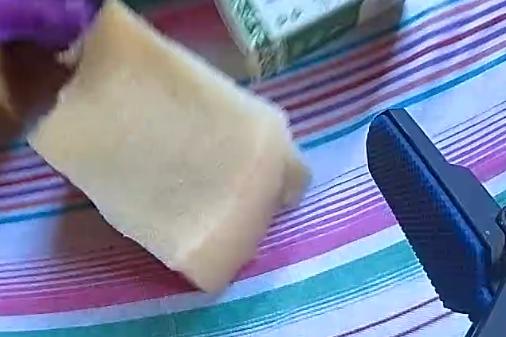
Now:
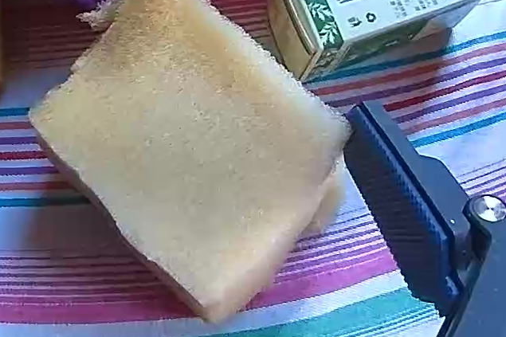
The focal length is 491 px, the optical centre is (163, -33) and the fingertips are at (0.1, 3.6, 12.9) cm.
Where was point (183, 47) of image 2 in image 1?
[138, 69]
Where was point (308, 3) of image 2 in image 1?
[239, 12]
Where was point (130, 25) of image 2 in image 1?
[94, 58]
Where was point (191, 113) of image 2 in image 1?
[151, 119]
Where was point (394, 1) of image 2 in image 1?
out of view
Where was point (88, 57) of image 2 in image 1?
[67, 88]
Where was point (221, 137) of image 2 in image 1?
[178, 135]
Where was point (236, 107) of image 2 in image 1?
[185, 109]
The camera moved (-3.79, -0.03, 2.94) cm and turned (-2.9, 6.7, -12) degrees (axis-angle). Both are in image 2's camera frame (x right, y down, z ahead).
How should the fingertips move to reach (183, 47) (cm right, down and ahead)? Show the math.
Same point in image 1: (138, 69)
Lens distortion: small
With the camera's turn undone = (138, 69) rotated by (2.9, -6.7, 12) degrees = (62, 31)
Disparity in x = 62 - 183 = -121 px
Pixels from centre = 62 - 163 = -101 px
Depth = (focal length * move right - pixels from centre * move ahead) / disparity = (491 * (-3.79) - (-101) * 2.94) / (-121) = (-1860.89 - (-296.94)) / (-121) = -1563.95 / (-121) = 12.9 cm
Right of the camera = (x - centre x) * depth / focal length = (183 - 163) * 12.9 / 491 = 0.5 cm
Down from the camera = (y - centre y) * depth / focal length = (47 - (-33)) * 12.9 / 491 = 2.1 cm
Offset = (right, down, depth) - fingertips = (0.5, 2.1, 12.9) - (0.1, 3.6, 12.9) = (0.4, -1.5, 0.0) cm
Would the fingertips close on that exact spot? maybe
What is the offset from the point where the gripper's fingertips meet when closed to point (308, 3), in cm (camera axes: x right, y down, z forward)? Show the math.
Same point in image 1: (239, 12)
Lens distortion: small
With the camera's turn undone = (239, 12) rotated by (2.9, -6.7, 12) degrees = (173, -4)
Disparity in x = 173 - 308 = -135 px
Pixels from centre = 173 - 163 = 10 px
Depth = (focal length * move right - pixels from centre * move ahead) / disparity = (491 * (-3.79) - 10 * 2.94) / (-135) = (-1860.89 - 29.4) / (-135) = -1890.29 / (-135) = 14.0 cm
Right of the camera ~ 4.3 cm
Down from the camera ~ 1.1 cm
Offset = (right, down, depth) - fingertips = (4.3, 1.1, 14.0) - (0.1, 3.6, 12.9) = (4.2, -2.5, 1.1) cm
Would the fingertips close on that exact spot? no
